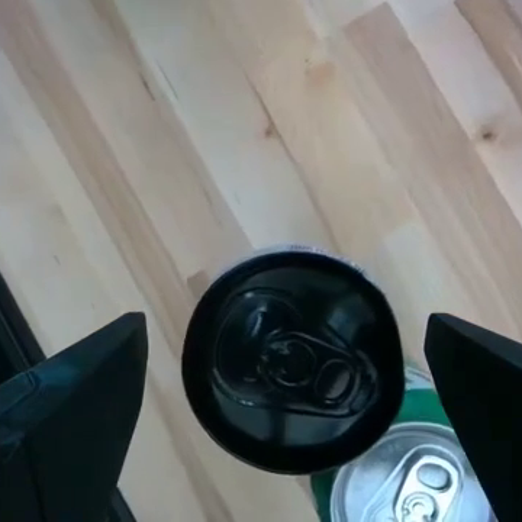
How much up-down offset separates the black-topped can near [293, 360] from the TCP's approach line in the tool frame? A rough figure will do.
down 1 cm
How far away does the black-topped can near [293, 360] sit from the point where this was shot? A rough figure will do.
12 cm
